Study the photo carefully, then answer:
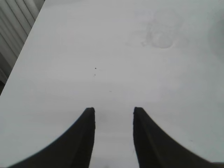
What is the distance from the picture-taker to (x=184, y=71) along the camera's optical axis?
0.433 metres

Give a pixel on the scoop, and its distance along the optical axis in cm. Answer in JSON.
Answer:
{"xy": [162, 29], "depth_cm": 51.1}

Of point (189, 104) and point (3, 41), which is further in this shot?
point (3, 41)

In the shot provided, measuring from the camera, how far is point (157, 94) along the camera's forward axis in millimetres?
404

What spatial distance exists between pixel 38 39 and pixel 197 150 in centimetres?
48.1

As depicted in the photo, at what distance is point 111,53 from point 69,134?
39.6 cm

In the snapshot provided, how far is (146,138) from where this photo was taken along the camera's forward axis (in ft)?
0.282

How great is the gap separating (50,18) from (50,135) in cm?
36.3

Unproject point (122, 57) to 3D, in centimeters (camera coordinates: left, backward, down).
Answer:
(-2.0, -46.3, -5.6)

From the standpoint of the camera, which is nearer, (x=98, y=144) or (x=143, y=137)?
(x=143, y=137)

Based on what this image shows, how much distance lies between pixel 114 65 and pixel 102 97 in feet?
0.290

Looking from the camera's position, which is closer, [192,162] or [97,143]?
[192,162]

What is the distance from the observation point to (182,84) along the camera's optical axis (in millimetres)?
414

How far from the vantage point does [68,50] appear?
0.485 m

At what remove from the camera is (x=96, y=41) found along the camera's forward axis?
1.631 feet

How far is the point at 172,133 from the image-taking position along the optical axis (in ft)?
1.184

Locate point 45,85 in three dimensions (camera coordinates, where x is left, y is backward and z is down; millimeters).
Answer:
(164, -432, 15)

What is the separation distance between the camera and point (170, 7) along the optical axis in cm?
56.4
